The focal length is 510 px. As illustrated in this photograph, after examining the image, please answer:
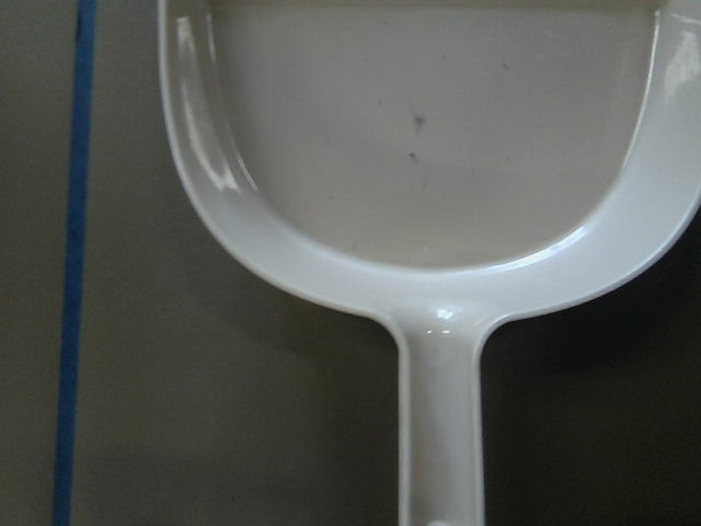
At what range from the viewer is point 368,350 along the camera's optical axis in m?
0.235

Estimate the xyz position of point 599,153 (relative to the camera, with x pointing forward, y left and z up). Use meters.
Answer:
(0.226, -0.110, 0.050)

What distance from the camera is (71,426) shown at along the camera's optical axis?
243 mm

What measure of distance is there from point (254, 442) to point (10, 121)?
0.619ft

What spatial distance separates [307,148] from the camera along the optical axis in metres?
0.230

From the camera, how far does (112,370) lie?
0.792 ft

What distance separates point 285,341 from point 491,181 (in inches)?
4.67

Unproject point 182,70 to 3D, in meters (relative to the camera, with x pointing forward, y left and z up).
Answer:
(0.226, 0.075, 0.087)

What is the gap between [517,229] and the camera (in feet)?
0.754

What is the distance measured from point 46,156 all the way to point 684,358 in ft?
1.007

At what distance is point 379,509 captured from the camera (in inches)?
9.41

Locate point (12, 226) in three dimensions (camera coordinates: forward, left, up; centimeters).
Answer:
(23.9, 15.9, 1.9)

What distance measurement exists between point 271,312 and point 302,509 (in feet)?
0.311

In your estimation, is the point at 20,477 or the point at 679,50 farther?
the point at 20,477

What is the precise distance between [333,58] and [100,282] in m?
0.149

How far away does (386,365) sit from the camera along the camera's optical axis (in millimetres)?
235

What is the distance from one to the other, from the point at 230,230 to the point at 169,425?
0.098 meters

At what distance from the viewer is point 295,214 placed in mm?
232

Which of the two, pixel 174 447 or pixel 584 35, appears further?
pixel 174 447

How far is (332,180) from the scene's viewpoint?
0.230 m
